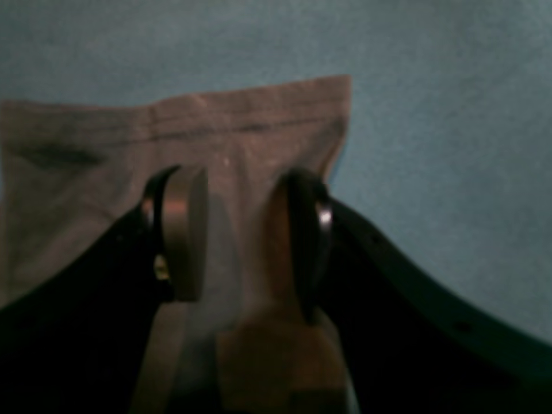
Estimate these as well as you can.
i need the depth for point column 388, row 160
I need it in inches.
4.3 in
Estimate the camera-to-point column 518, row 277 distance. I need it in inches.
4.0 in
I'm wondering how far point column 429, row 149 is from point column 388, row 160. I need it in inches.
0.5 in
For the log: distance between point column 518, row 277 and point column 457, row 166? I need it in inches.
1.5 in
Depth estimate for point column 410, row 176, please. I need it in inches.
4.2 in
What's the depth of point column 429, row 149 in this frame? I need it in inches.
4.1 in
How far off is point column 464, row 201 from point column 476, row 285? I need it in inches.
1.1 in
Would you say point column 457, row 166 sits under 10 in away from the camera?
Yes
